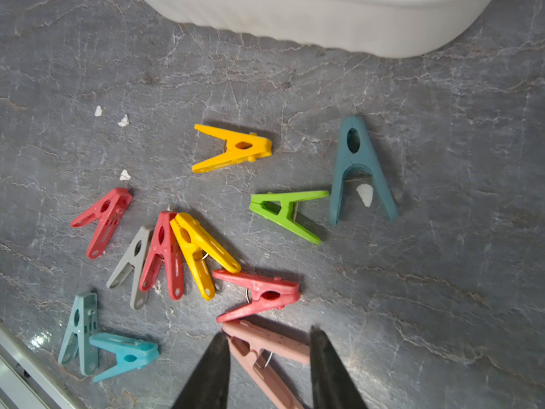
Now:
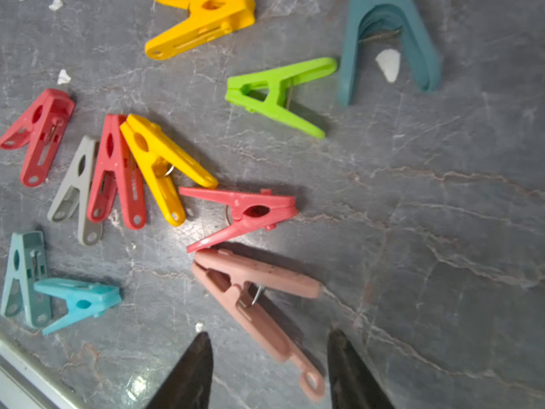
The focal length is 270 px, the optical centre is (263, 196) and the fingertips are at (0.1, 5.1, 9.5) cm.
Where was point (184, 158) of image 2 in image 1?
[216, 249]
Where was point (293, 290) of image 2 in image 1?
[297, 357]
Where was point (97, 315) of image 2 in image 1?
[140, 367]
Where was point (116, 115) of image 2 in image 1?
[167, 213]
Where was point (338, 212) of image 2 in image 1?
[331, 297]
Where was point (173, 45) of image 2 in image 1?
[212, 166]
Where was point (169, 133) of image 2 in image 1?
[205, 226]
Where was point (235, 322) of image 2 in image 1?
[251, 379]
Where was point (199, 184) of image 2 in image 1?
[228, 271]
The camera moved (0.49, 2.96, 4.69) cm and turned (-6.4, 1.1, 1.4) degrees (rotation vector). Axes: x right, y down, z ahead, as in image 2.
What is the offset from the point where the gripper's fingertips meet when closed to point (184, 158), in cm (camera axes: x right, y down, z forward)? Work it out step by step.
In image 1: (216, 249)
Lens distortion: small, but non-square pixels can throw off triangulation
Estimated depth ≈ 12.8 cm
Right of the camera = (x - centre x) · depth / focal length = (184 - 263) · 12.8 / 270 = -3.7 cm
Down from the camera = (y - centre y) · depth / focal length = (158 - 196) · 12.8 / 270 = -1.8 cm
From the fingertips = (right, down, depth) - fingertips = (-3.7, -1.8, 12.8) - (0.1, 5.1, 9.5) = (-3.8, -6.9, 3.3) cm
If I closed now, would that point be between the fingertips? no
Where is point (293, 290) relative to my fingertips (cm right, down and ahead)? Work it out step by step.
In image 1: (297, 357)
Lens distortion: small, but non-square pixels can throw off triangulation
Estimated depth ≈ 11.0 cm
Right of the camera ≈ 1.2 cm
Down from the camera ≈ 3.6 cm
From the fingertips = (right, down, depth) - fingertips = (1.2, 3.6, 11.0) - (0.1, 5.1, 9.5) = (1.1, -1.5, 1.5) cm
If I closed now, would that point be between the fingertips? no
